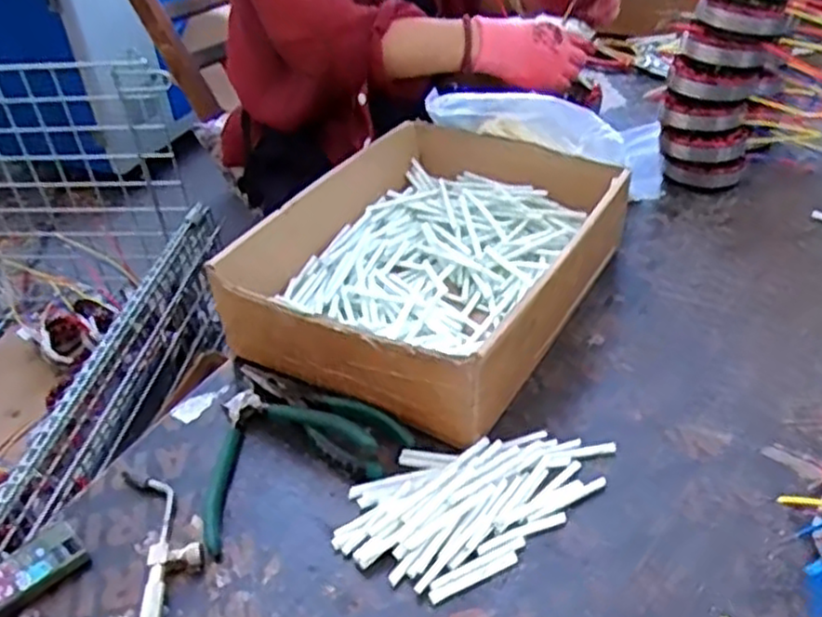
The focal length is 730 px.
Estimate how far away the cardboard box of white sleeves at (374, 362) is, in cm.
64.7
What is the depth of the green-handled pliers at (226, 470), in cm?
51.9
